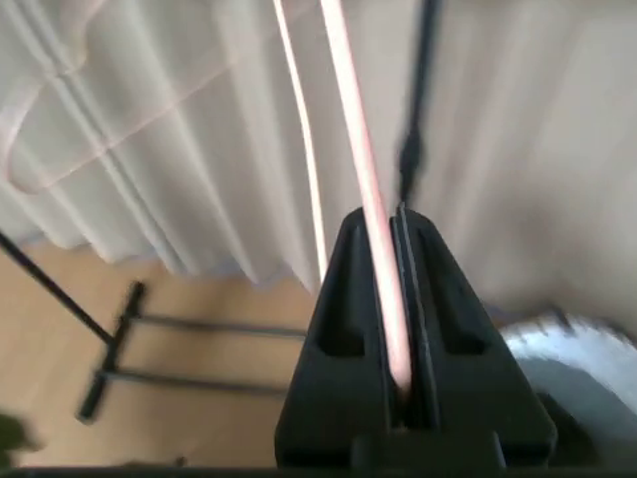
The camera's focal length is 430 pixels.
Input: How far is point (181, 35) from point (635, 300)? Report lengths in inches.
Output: Somewhere around 47.8 in.
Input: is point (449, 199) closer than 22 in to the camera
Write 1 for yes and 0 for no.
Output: 0
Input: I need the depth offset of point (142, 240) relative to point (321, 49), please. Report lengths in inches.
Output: 22.0 in.
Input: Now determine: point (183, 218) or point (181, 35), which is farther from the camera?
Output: Point (183, 218) is further away.
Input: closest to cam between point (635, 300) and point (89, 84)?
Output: Point (89, 84) is closer.
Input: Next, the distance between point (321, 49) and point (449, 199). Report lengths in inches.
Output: Close to 19.7 in.
